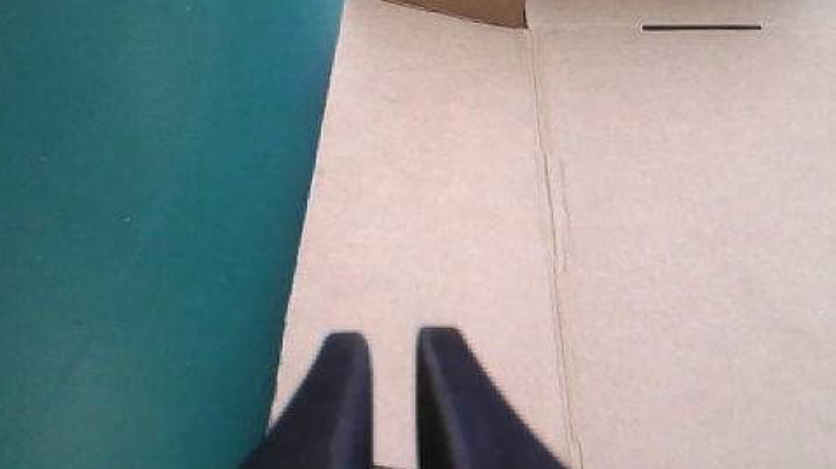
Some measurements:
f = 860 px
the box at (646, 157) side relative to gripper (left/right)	right
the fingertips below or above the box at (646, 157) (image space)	below
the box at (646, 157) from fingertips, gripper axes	0.116 m to the right, 0.060 m down, 0.256 m forward
